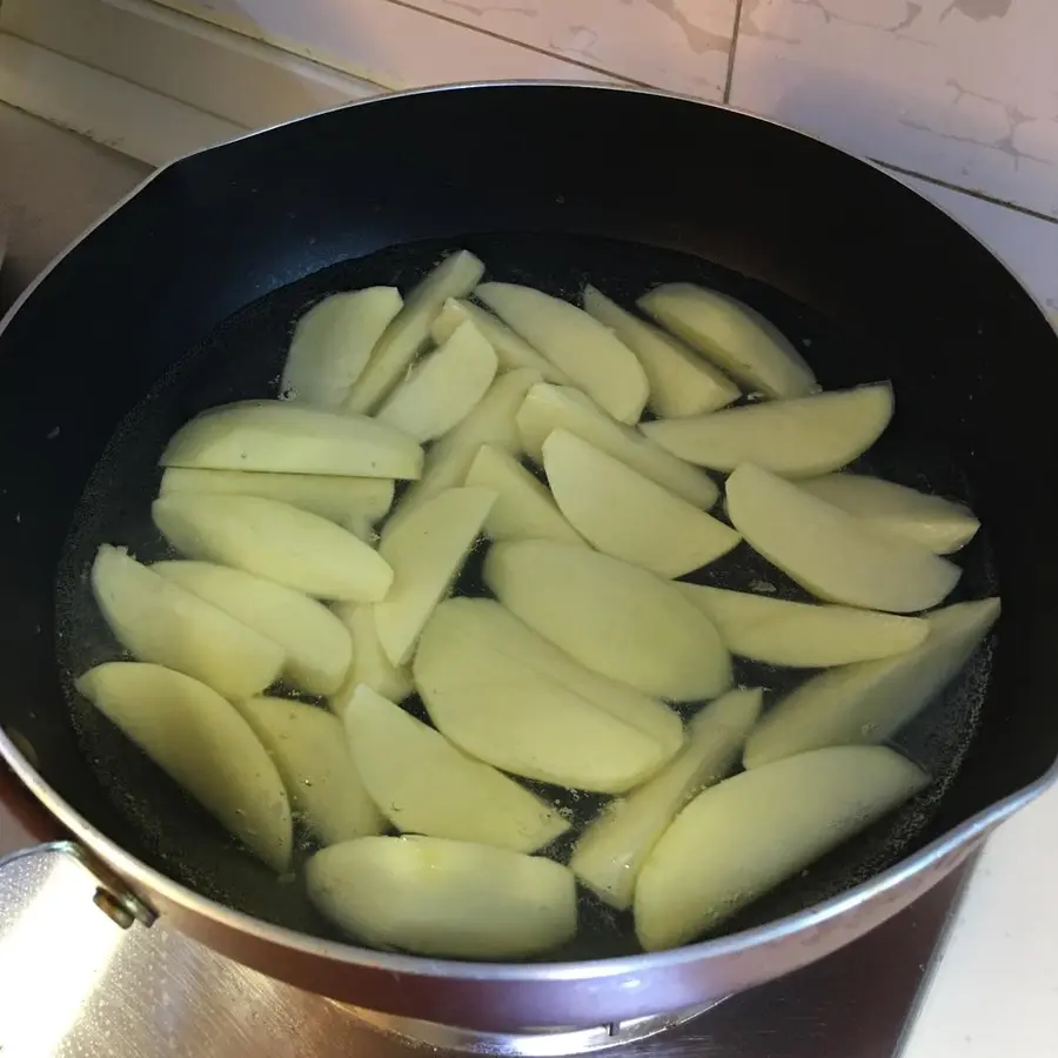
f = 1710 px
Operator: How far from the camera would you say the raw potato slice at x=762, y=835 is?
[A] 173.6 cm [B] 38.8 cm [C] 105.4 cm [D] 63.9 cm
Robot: B
